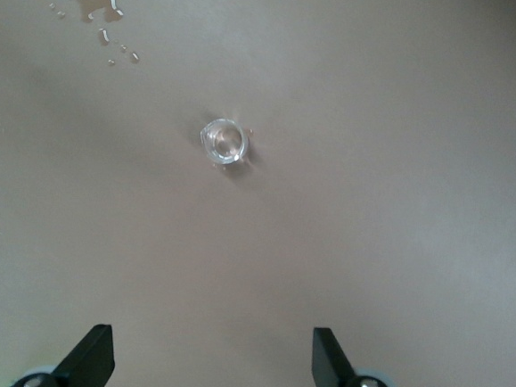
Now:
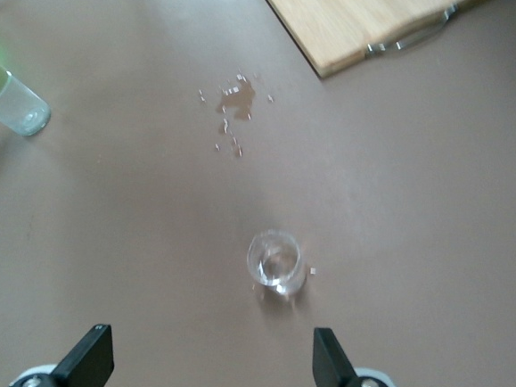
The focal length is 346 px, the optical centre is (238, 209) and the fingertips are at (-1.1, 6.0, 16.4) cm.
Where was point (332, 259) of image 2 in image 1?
[262, 116]
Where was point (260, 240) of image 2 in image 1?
[206, 133]
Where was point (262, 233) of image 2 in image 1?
[205, 128]
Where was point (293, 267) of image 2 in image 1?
[240, 140]
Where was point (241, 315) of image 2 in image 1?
[216, 189]
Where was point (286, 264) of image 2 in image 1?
[230, 137]
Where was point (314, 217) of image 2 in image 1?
[231, 88]
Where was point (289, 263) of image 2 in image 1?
[231, 135]
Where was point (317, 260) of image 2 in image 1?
[252, 122]
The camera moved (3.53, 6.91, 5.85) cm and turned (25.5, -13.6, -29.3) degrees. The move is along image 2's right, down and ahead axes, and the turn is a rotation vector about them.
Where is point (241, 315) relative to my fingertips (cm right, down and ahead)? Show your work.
Match in image 1: (216, 189)
Lens distortion: small
With the camera's turn undone = (216, 189) rotated by (-25.5, 13.6, 29.3) degrees = (270, 357)
Shift in y = 357 − 315 = 42 px
Pixels from centre = 357 − 209 = 148 px
Depth = (focal length × move down − pixels from centre × move ahead) ÷ shift = (346 × 6.91 − 148 × 5.85) ÷ 42 = (2390.86 − 865.8) ÷ 42 = 1525.06 ÷ 42 = 36.3 cm
Right of the camera = (x − centre x) × depth ÷ focal length = (241 − 238) × 36.3 ÷ 346 = 0.3 cm
Down from the camera = (y − centre y) × depth ÷ focal length = (315 − 209) × 36.3 ÷ 346 = 11.1 cm
From the fingertips = (right, down, depth) − fingertips = (0.3, 11.1, 36.3) − (-1.1, 6.0, 16.4) = (1.4, 5.1, 19.9) cm
Between the fingers? no
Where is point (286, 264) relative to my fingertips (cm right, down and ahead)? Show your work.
Match in image 1: (230, 137)
Lens distortion: small
With the camera's turn undone = (230, 137) rotated by (-25.5, 13.6, 29.3) degrees = (309, 315)
Shift in y = 315 − 264 = 51 px
Pixels from centre = 315 − 209 = 106 px
Depth = (focal length × move down − pixels from centre × move ahead) ÷ shift = (346 × 6.91 − 106 × 5.85) ÷ 51 = (2390.86 − 620.1) ÷ 51 = 1770.76 ÷ 51 = 34.7 cm
Right of the camera = (x − centre x) × depth ÷ focal length = (286 − 238) × 34.7 ÷ 346 = 4.8 cm
Down from the camera = (y − centre y) × depth ÷ focal length = (264 − 209) × 34.7 ÷ 346 = 5.5 cm
From the fingertips = (right, down, depth) − fingertips = (4.8, 5.5, 34.7) − (-1.1, 6.0, 16.4) = (5.9, -0.5, 18.3) cm
Between the fingers? no
